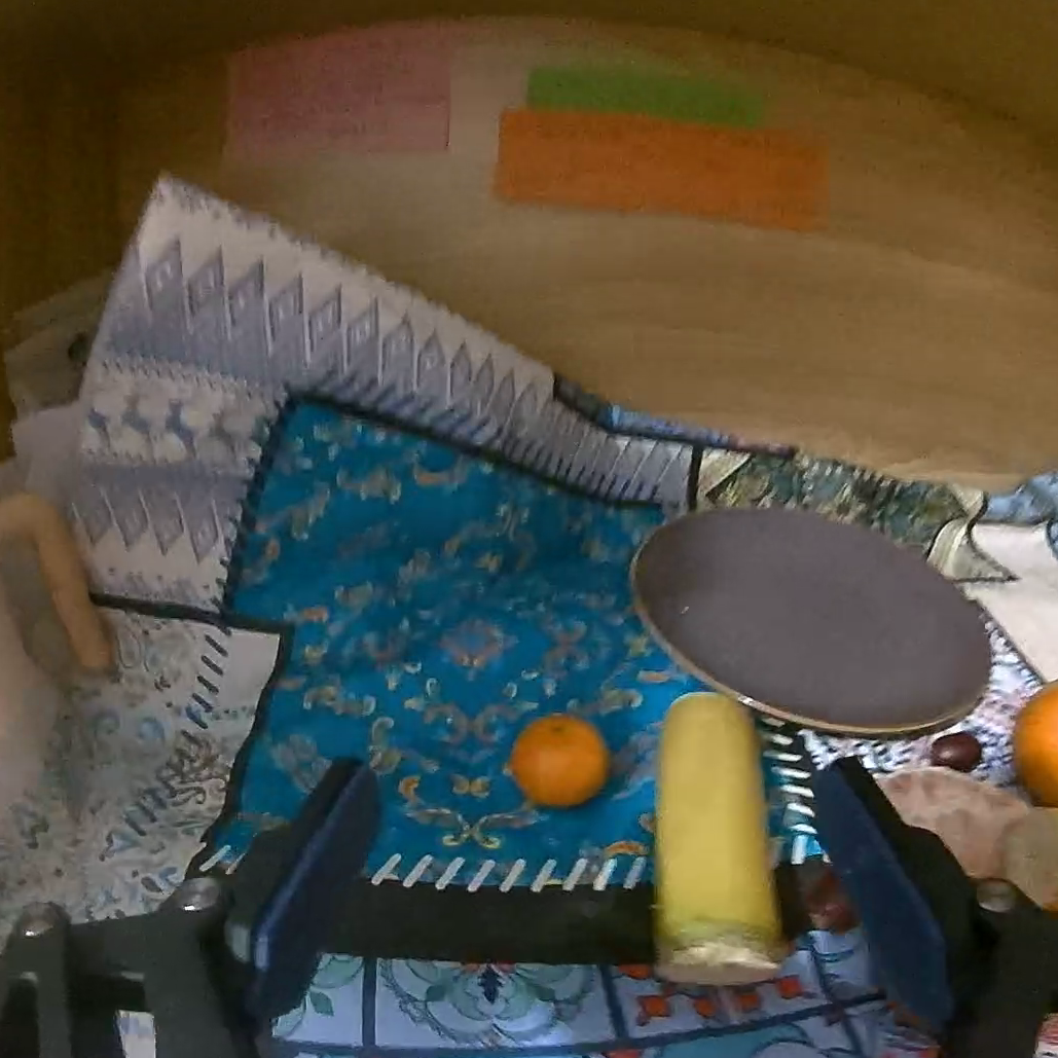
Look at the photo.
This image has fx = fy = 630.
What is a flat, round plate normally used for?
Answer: Serving or holding food
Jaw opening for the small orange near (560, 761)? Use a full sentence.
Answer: The small orange near (560, 761) is approximately 3.4 centimeters in width.
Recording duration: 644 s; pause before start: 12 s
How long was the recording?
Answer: 644 s
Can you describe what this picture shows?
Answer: Between and around two dark gripper fingers are a yellow cylinder, orange fruit and a dark round plate on patterned fabric, with coloured paper rectangles on a wooden surface behind.
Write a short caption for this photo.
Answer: A robot gripper hovers over colourful patterned cloth scattered with assorted objects.
